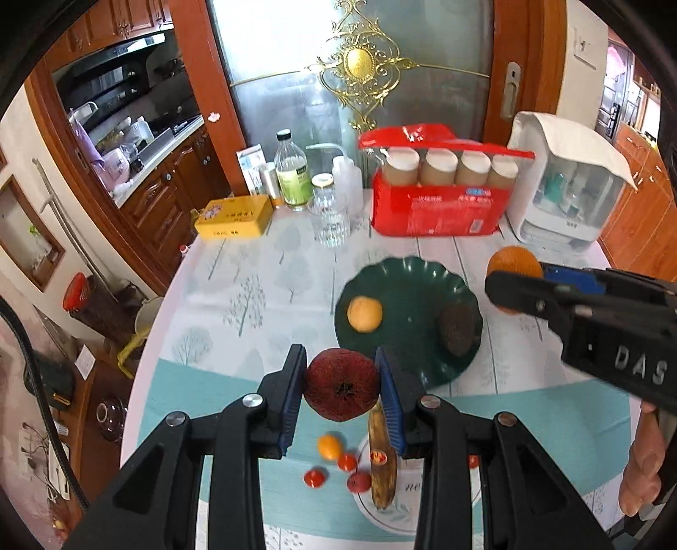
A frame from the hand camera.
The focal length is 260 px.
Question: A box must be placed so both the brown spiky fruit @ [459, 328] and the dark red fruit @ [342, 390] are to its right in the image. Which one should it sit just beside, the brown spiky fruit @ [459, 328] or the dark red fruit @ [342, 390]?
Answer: the dark red fruit

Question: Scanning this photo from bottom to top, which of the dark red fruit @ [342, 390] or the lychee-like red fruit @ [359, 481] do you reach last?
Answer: the dark red fruit

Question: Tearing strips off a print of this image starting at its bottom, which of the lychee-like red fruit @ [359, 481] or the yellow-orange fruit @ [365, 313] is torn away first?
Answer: the lychee-like red fruit

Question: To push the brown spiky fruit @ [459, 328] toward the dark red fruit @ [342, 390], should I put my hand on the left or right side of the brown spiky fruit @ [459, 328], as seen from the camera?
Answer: right

